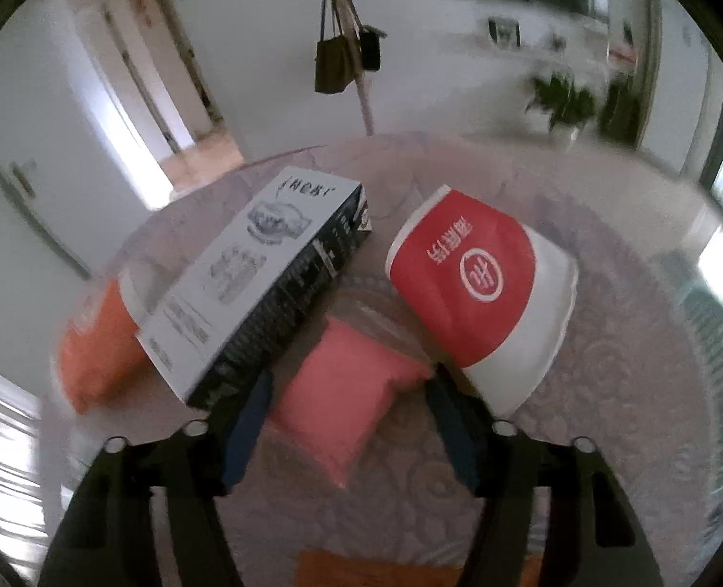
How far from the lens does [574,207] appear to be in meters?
0.156

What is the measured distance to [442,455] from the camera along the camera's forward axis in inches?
4.16

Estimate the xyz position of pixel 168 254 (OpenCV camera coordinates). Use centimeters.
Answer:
(-15.9, -3.3, 20.7)

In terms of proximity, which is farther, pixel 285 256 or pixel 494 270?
pixel 285 256

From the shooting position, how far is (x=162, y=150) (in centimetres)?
220.5

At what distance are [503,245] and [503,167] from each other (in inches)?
4.60

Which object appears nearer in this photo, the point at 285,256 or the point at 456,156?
the point at 285,256

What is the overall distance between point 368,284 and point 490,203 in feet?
0.307

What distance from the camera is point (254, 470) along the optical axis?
0.114 m

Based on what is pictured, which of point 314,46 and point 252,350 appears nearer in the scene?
point 252,350

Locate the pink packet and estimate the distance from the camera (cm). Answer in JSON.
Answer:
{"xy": [347, 399], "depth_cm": 10.7}

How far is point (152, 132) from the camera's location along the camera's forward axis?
200.1 cm

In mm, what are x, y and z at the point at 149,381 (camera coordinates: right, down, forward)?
(-137, 56, 149)

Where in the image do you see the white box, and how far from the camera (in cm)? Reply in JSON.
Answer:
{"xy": [261, 285], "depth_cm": 12.3}

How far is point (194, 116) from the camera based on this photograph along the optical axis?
7.407 feet

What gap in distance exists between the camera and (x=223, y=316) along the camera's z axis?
118 millimetres

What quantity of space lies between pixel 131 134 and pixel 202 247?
2136mm

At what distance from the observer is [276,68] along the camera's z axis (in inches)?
42.69

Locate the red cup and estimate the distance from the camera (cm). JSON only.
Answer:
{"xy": [477, 285], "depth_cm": 10.3}

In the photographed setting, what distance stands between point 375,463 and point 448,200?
0.368ft
